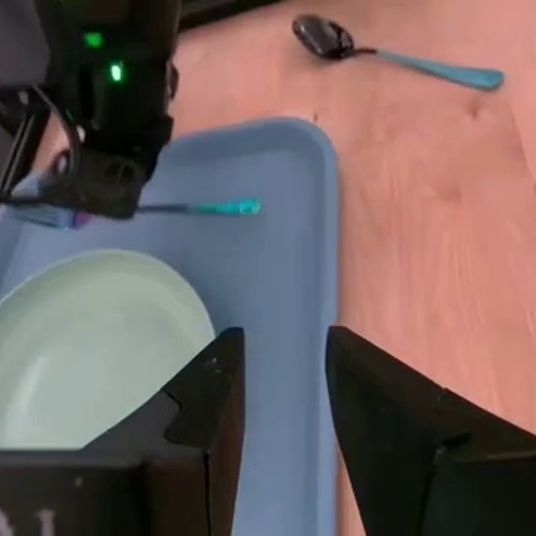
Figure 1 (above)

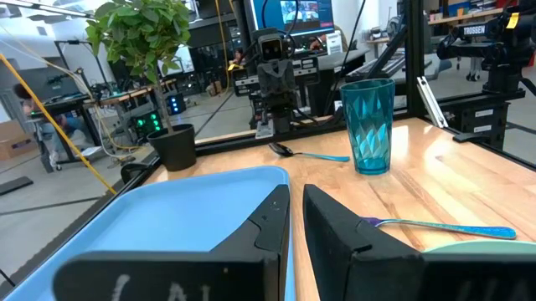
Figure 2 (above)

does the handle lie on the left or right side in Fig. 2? right
